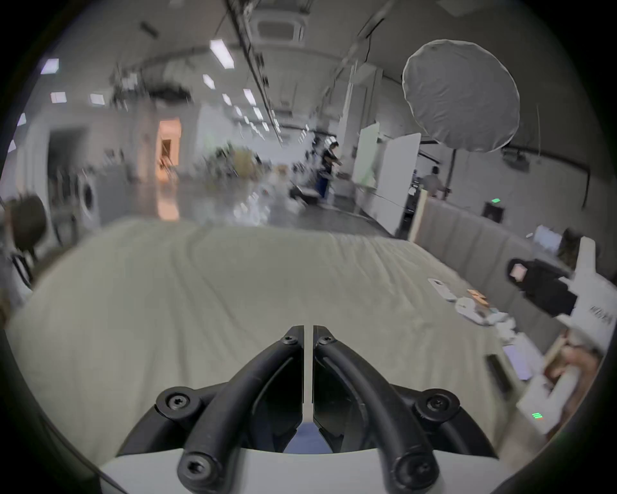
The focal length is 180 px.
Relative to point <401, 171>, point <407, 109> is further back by 2.45 metres.
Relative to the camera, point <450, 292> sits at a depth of 0.59 metres.
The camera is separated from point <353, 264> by 0.73 metres.
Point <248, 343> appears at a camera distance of 0.33 metres.
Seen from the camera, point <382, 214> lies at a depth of 3.27 metres.
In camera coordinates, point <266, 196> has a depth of 4.33 metres.
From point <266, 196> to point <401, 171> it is 3.09 metres.
